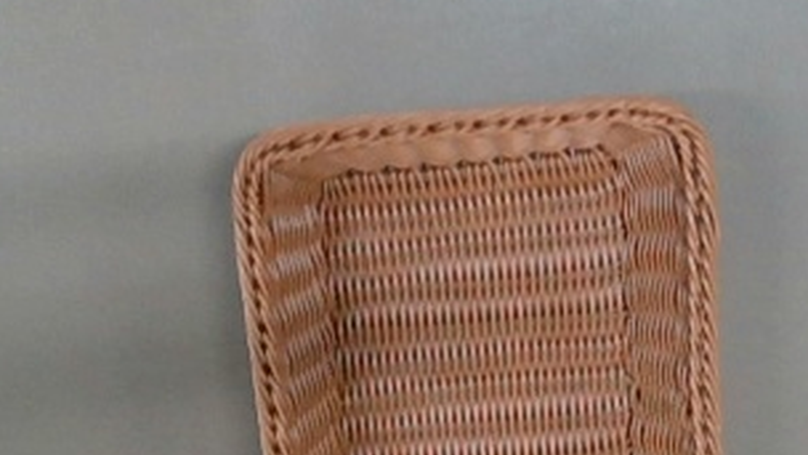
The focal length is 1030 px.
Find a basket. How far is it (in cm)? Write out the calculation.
Position in the image: (479, 288)
Edge pixels: (262, 429), (715, 394)
Apparent span = √((715 − 262)² + (429 − 394)²) = 454 px
Real span ≈ 23.9 cm
Depth = focal length × real span / apparent span = 1030 × 23.9 / 454 = 54.2 cm
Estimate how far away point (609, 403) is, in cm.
59.5
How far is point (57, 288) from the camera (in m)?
0.582
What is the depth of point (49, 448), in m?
0.599
